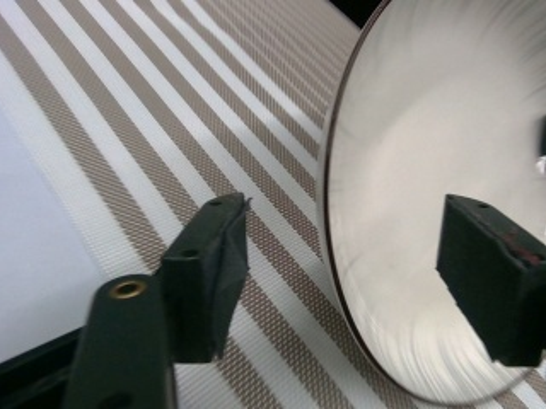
estimated depth of point (502, 288) = 72 mm
depth at point (82, 135) = 186 mm
point (103, 244) range from camera = 156 mm
point (475, 186) observed depth = 194 mm
